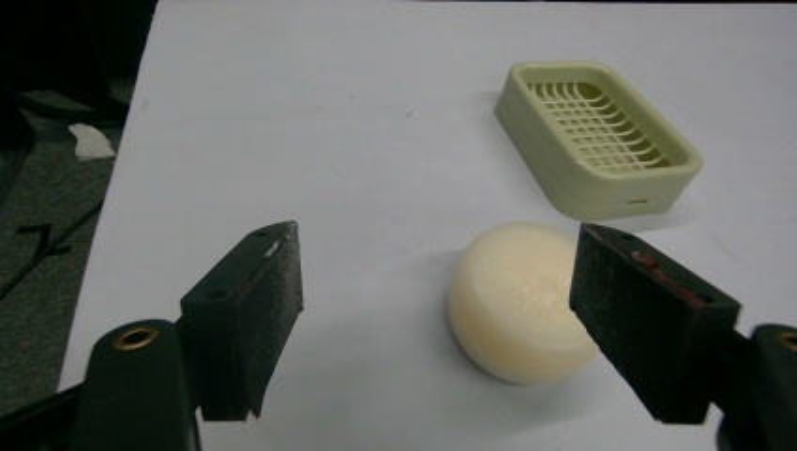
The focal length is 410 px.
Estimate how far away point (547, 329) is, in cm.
15.0
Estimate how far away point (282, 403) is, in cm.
15.7
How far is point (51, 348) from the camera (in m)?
0.83
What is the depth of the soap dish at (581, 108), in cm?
26.3
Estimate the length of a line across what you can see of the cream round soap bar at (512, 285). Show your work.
True size ≈ 6.4 cm
Edge pixels: (500, 225), (533, 382)
Size in pixels = √((533 - 500)² + (382 - 225)²) = 160 px
